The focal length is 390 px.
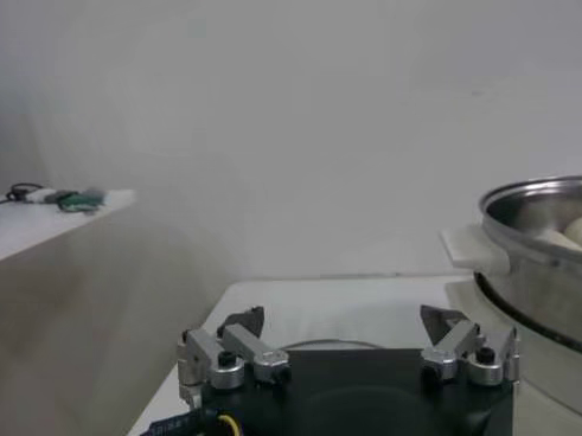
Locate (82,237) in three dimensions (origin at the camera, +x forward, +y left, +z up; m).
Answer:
(0.806, 0.412, -0.039)

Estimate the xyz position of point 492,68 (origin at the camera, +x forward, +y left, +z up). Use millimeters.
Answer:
(596, -323, 240)

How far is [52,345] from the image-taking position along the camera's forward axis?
89.7cm

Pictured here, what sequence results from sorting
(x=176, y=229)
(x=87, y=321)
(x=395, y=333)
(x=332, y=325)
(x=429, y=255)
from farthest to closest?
1. (x=87, y=321)
2. (x=176, y=229)
3. (x=429, y=255)
4. (x=332, y=325)
5. (x=395, y=333)

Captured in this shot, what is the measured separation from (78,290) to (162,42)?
530 millimetres

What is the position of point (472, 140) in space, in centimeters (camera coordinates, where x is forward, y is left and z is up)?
(63.4, -30.7, 13.1)

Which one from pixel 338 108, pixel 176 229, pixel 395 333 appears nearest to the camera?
pixel 395 333

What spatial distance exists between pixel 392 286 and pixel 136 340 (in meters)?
0.559

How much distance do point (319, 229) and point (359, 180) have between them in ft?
0.385

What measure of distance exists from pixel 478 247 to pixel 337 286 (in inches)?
15.97

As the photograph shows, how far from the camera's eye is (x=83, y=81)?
713mm

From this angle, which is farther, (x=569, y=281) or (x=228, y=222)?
(x=228, y=222)

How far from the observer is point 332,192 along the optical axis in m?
0.699

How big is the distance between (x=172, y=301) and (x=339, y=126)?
19.18 inches

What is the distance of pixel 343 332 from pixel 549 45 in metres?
0.546

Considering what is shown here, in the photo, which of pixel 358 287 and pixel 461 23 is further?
pixel 358 287

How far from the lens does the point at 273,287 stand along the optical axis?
73.3 centimetres

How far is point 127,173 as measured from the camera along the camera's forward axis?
0.751 meters

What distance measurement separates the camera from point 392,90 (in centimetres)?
63.2

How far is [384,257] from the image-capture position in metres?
0.720

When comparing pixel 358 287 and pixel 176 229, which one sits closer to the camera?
pixel 358 287

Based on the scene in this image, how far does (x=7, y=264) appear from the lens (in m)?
0.851

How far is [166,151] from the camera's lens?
2.382 ft
